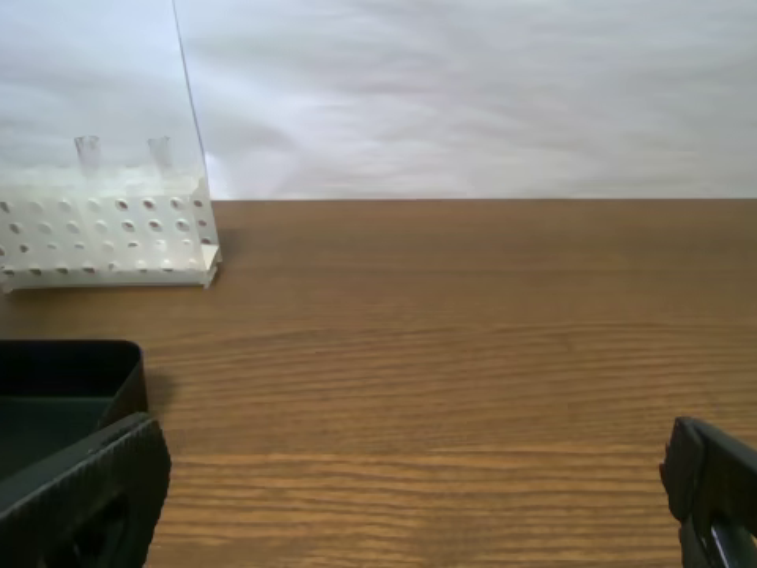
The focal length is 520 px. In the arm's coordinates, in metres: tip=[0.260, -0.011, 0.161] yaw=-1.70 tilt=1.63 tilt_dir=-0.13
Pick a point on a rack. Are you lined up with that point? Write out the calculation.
Rack: at (93, 240)
Where the gripper would land, going straight down: below the picture
Gap right in the picture: about -0.291 m
Gap up in the picture: about 0.302 m
Picture right, in the arm's axes = (cos(yaw), sin(yaw)) = (cos(-1.70), sin(-1.70)) = (-0.129, -0.992)
Picture up, in the arm's axes = (-sin(yaw), cos(yaw)) = (0.992, -0.129)
Move = gap right * picture right + gap up * picture up = -0.291 * (-0.129, -0.992) + 0.302 * (0.992, -0.129) = (0.337, 0.250) m
New position = tip + move = (0.260, -0.011) + (0.337, 0.250) = (0.597, 0.239) m
Distance to move = sqrt(0.337^2 + 0.250^2) = 0.420 m
Lined up (within 0.02 m)? 0.420 >= 0.02, so no
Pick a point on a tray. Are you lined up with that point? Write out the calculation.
Tray: at (22, 366)
Where the gripper would land, going straight down: below the picture
Gap right in the picture: about -0.262 m
Gap up in the picture: about 0.167 m
Picture right, in the arm's axes = (cos(yaw), sin(yaw)) = (cos(-1.70), sin(-1.70)) = (-0.129, -0.992)
Picture up, in the arm's axes = (-sin(yaw), cos(yaw)) = (0.992, -0.129)
Move = gap right * picture right + gap up * picture up = -0.262 * (-0.129, -0.992) + 0.167 * (0.992, -0.129) = (0.199, 0.238) m
New position = tip + move = (0.260, -0.011) + (0.199, 0.238) = (0.459, 0.227) m
Distance to move = sqrt(0.199^2 + 0.238^2) = 0.310 m
Lined up (within 0.02 m)? 0.310 >= 0.02, so no
